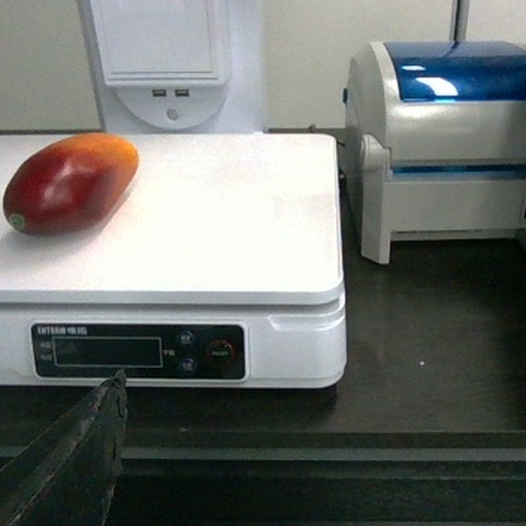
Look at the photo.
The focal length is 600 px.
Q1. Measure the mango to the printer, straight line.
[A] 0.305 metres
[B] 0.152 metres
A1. A

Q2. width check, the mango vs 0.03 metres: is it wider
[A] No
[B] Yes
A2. B

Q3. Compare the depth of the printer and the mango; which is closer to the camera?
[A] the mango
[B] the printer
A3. A

